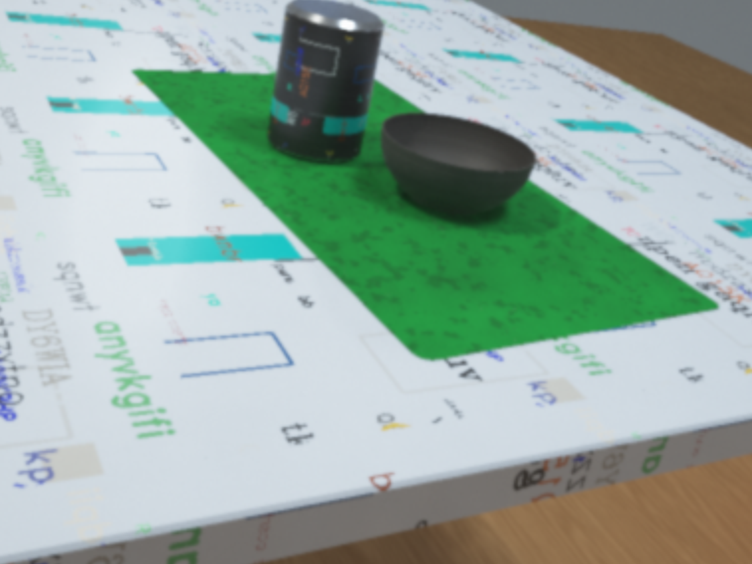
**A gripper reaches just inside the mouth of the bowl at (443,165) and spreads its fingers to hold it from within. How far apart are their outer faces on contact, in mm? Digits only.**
113

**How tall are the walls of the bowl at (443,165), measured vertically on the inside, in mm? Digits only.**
41

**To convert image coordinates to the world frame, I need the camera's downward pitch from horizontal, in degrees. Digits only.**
27

